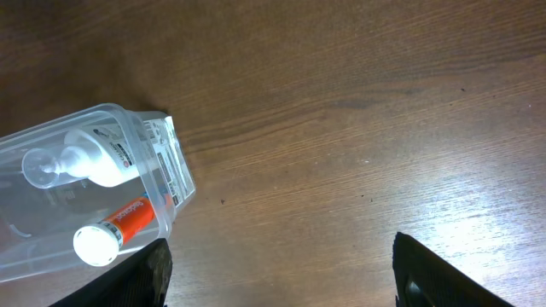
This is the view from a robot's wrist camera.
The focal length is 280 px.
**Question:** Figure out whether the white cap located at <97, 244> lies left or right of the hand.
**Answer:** left

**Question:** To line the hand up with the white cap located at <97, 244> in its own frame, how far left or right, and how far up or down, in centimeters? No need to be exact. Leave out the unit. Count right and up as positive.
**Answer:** [-13, -7]

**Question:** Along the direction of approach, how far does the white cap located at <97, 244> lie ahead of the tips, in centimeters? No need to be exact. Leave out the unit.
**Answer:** 8

